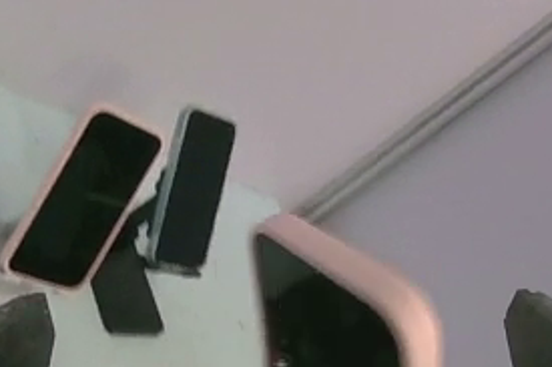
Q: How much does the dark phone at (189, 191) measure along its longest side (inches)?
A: 5.6 inches.
